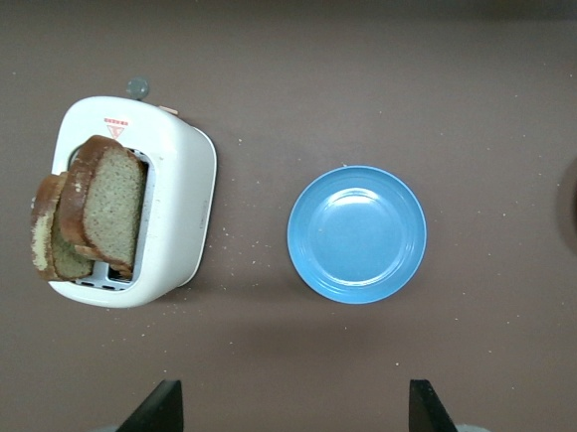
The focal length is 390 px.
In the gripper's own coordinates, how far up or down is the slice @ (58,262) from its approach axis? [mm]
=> up by 28 mm
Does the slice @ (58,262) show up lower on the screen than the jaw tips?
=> no
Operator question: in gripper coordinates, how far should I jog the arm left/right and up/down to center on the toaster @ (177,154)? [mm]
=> left by 141 mm and up by 133 mm
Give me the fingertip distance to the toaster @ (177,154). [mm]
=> roughly 318 mm
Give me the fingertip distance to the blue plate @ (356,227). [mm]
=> roughly 413 mm
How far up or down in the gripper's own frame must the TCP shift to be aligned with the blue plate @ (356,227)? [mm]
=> up by 48 mm
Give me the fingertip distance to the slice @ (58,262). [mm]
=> roughly 294 mm
